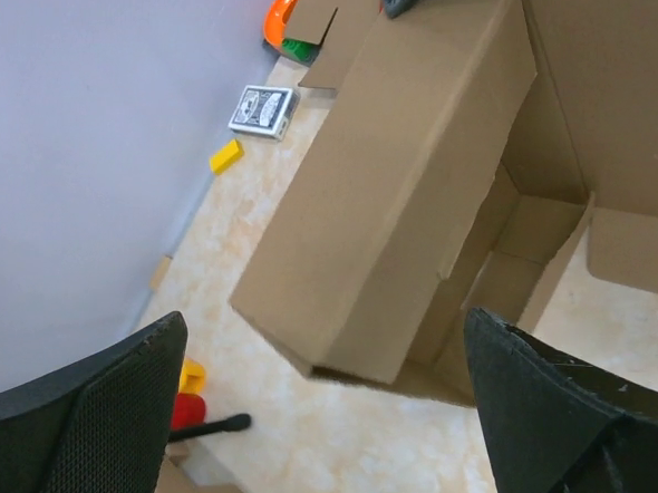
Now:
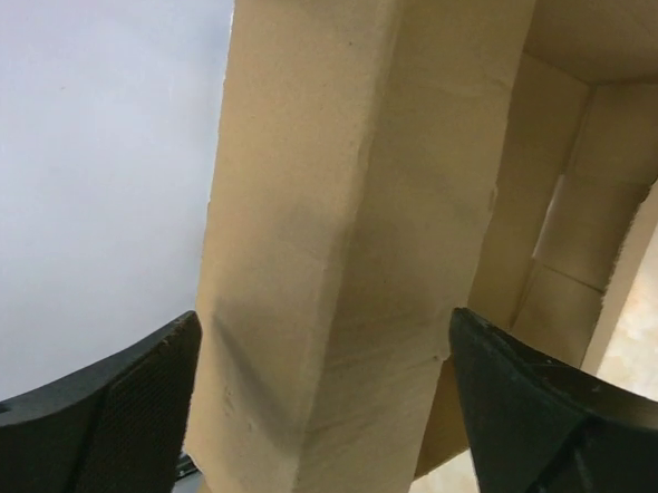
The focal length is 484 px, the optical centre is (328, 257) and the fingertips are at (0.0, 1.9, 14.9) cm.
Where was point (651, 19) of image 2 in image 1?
[575, 134]
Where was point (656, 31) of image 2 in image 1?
[576, 145]
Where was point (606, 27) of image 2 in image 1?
[547, 135]
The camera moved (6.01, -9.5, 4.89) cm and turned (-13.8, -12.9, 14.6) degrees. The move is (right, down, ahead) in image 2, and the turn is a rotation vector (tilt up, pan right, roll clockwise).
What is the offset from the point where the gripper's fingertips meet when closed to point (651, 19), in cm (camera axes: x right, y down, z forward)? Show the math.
In image 1: (575, 134)
Lens distortion: small
Without the rotation = (575, 134) rotated by (13.8, 12.9, -14.6) degrees = (707, -130)
Shift in y = -130 − 19 = -149 px
Pixels from centre = -130 − 257 = -387 px
Depth = (focal length × move down − pixels from centre × move ahead) / shift = (484 × (-9.5) − (-387) × 4.89) / (-149) = (-4598 − (-1892.43)) / (-149) = -2705.57 / (-149) = 18.2 cm
Right of the camera ≈ 12.4 cm
Down from the camera ≈ -9.1 cm
From the fingertips = (right, down, depth) − fingertips = (12.4, -9.1, 18.2) − (0.0, 1.9, 14.9) = (12.4, -11.0, 3.3) cm
Between the fingers? no
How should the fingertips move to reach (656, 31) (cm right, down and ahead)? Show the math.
In image 1: (576, 145)
Lens distortion: small
Without the rotation = (576, 145) rotated by (13.8, 12.9, -14.6) degrees = (710, -115)
Shift in y = -115 − 31 = -146 px
Pixels from centre = -115 − 257 = -372 px
Depth = (focal length × move down − pixels from centre × move ahead) / shift = (484 × (-9.5) − (-372) × 4.89) / (-146) = (-4598 − (-1819.08)) / (-146) = -2778.92 / (-146) = 19.0 cm
Right of the camera ≈ 13.1 cm
Down from the camera ≈ -9.0 cm
From the fingertips = (right, down, depth) − fingertips = (13.1, -9.0, 19.0) − (0.0, 1.9, 14.9) = (13.1, -10.9, 4.1) cm
Between the fingers? no
